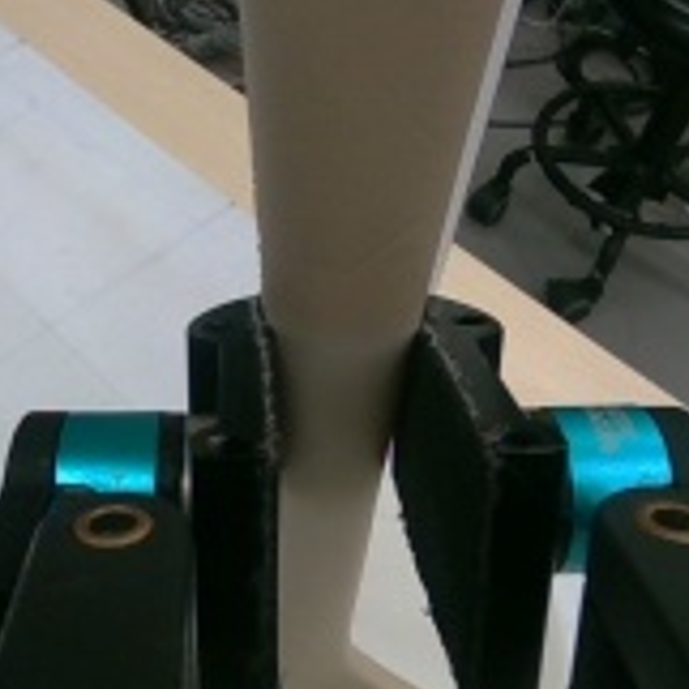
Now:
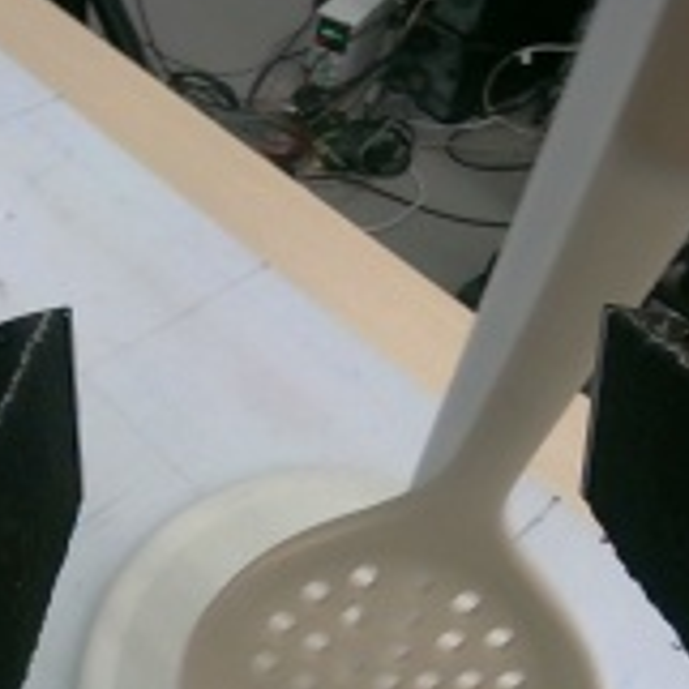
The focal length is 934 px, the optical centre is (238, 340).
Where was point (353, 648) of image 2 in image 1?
moved
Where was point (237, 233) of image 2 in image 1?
[205, 172]
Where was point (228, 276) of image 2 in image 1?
[195, 218]
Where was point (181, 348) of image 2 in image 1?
[148, 296]
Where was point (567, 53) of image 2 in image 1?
out of view
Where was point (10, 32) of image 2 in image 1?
out of view
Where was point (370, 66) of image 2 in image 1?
out of view
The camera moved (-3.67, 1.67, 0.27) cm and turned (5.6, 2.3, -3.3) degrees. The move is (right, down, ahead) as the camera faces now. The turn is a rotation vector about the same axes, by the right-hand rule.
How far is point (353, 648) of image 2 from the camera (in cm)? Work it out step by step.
Match in image 1: it moved, so can't triangulate
Estimated depth ~ 23.6 cm
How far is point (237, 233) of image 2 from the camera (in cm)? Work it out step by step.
Match in image 1: (205, 172)
Lens distortion: small
With the camera's turn undone = (205, 172) rotated by (-5.6, -2.3, 3.3) degrees = (175, 262)
Parallax in x = 175 - 237 = -62 px
Pixels from centre = 175 - 238 = -63 px
Depth = (focal length * move right - pixels from centre * move ahead) / parallax = (934 * (-3.67) - (-63) * 0.27) / (-62) = (-3427.78 - (-17.01)) / (-62) = -3410.77 / (-62) = 55.0 cm
